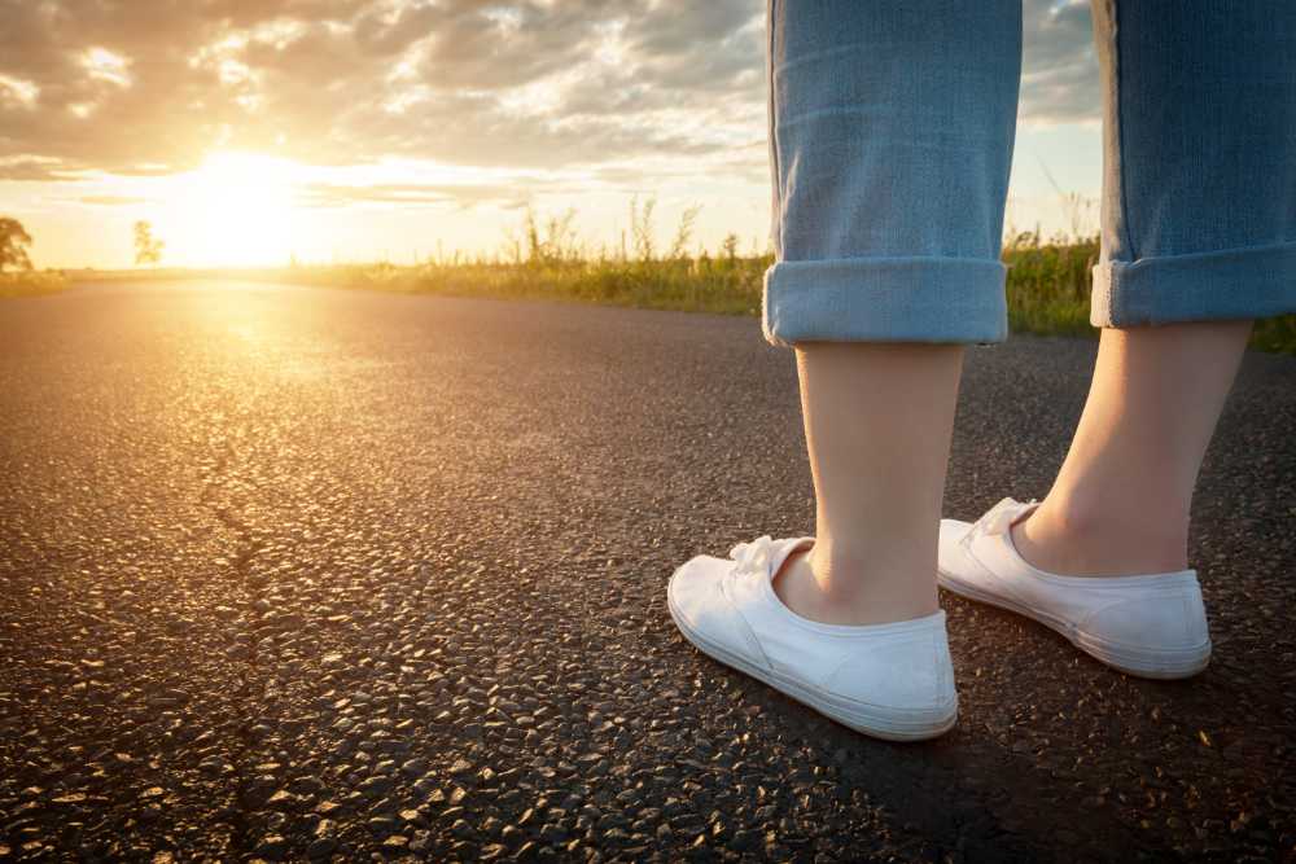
Input: Compute the depth of the rolled jean cuff near [884, 301] in camera coordinates.
A: 15.7cm
B: 143.3cm
C: 32.9cm
D: 68.6cm
Output: D
Input: What's the camera's distance to the white sneaker near [817, 650]?
A: 114.9cm
B: 78.3cm
C: 168.7cm
Output: B
Input: In this image, is the white sneaker near [817, 650] narrower than 20cm?
A: No
B: Yes
Output: B
Input: I need the length of the rolled jean cuff near [884, 301].
A: 25.0cm
B: 13.8cm
Output: B
Input: What's the distance to the sneaker sole near [819, 697] from the camera position?
A: 77.6cm
B: 45.9cm
C: 27.1cm
D: 16.0cm
Output: A
